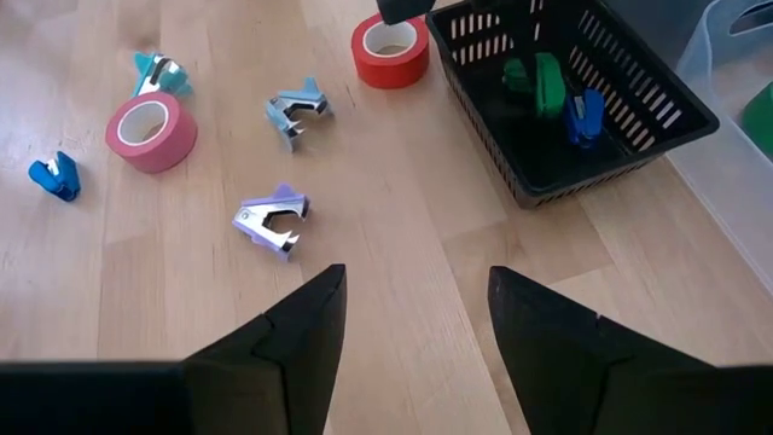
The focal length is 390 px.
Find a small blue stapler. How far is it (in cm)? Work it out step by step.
Pixel: (57, 175)
Endpoints: (41, 160), (79, 191)
Apparent size = √((79 − 41)² + (191 − 160)²) = 49 px
Real size ≈ 3.7 cm
Depth = focal length × real size ÷ apparent size = 390 × 3.7 ÷ 49 = 29.4 cm
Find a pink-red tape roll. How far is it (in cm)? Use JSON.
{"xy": [152, 131], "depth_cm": 31.6}
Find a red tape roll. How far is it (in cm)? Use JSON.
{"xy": [391, 51], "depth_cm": 32.7}
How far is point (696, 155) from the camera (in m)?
0.247
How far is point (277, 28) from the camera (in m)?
0.369
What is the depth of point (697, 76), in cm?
22.0
